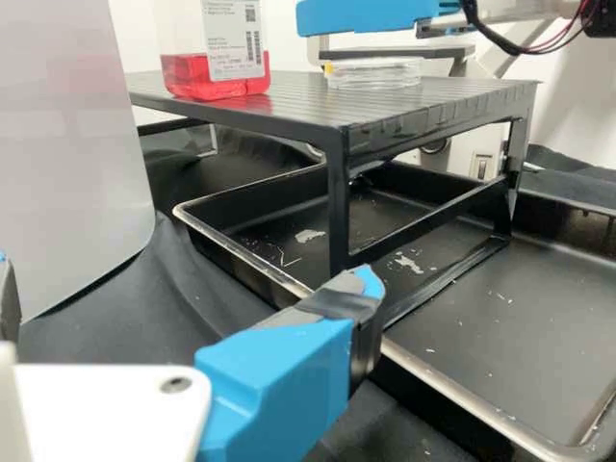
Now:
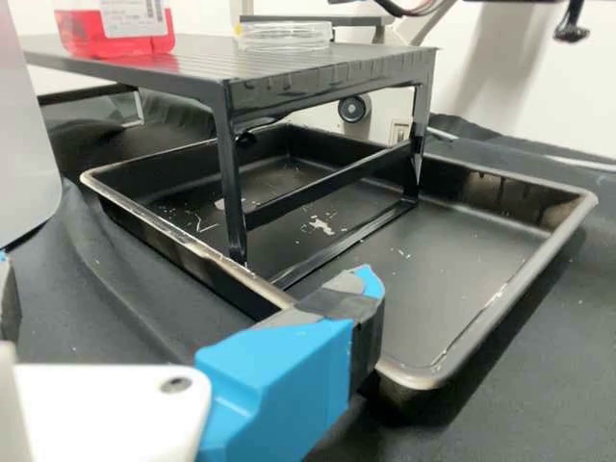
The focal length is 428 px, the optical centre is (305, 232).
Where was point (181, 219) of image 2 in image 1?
[265, 253]
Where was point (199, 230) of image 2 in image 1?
[284, 264]
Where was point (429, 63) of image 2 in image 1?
[531, 96]
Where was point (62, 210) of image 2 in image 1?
[156, 242]
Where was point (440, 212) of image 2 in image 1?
[537, 251]
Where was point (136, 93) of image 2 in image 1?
[211, 126]
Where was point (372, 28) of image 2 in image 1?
[450, 59]
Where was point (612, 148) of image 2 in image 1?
out of view
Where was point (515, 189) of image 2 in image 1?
out of view
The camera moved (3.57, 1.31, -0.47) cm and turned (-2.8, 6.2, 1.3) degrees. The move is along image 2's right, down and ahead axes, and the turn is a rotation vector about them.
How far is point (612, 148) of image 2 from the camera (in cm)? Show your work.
Match in image 1: out of view, so can't triangulate
Depth ≈ 57.0 cm
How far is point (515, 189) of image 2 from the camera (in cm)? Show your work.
Match in image 1: out of view, so can't triangulate
Depth ≈ 39.2 cm
